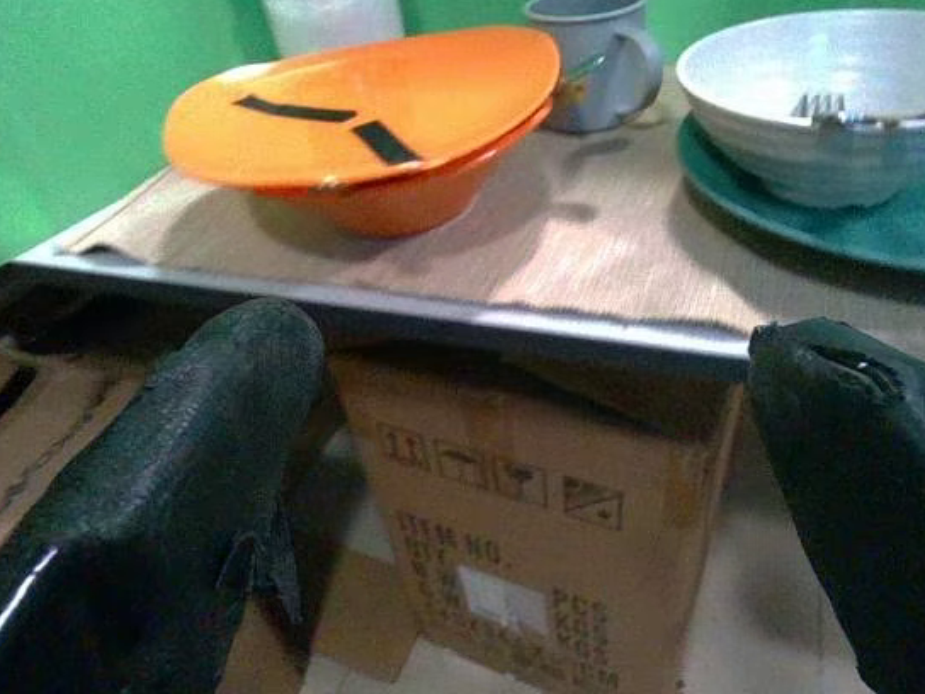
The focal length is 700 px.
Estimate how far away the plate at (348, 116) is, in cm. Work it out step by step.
Actual size ≈ 20.8 cm
Edges: (164, 145), (555, 84)
Size in the image = √((555 − 164)² + (145 − 84)²) = 396 px
Depth = focal length × actual size ÷ size in the image = 700 × 20.8 ÷ 396 = 36.8 cm
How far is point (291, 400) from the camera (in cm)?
8.9
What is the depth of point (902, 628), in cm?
6.8
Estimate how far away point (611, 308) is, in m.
0.308
